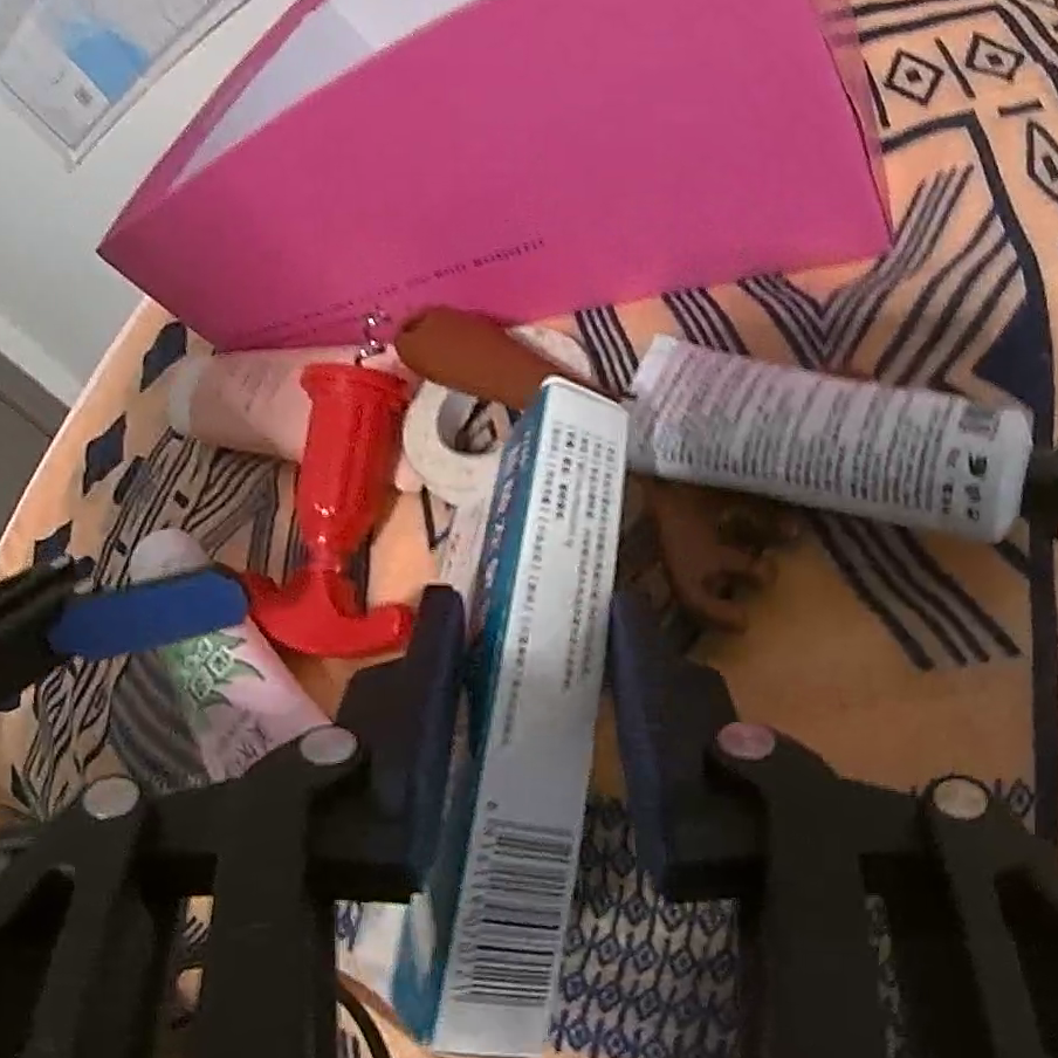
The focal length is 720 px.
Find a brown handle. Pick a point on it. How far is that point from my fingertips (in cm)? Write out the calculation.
Where the fingertips would meet: pixel (538, 625), depth ≈ 12.9 cm
Brown handle: pixel (459, 349), depth ≈ 20.2 cm
Forward = object depth - fingertip depth = 20.2 - 12.9 = 7.3 cm
Right of the fingertips ≈ -2.2 cm
Down from the fingertips ≈ -5.8 cm
Straight-line distance = √(forward² + right² + down²) = √(7.3² + (-2.2)² + (-5.8)²) = 9.6 cm
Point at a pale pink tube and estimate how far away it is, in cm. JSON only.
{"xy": [239, 698], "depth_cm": 17.9}
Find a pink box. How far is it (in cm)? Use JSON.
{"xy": [590, 80], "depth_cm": 15.0}
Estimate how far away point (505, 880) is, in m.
0.089
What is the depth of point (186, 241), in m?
0.239
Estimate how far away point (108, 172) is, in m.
0.686
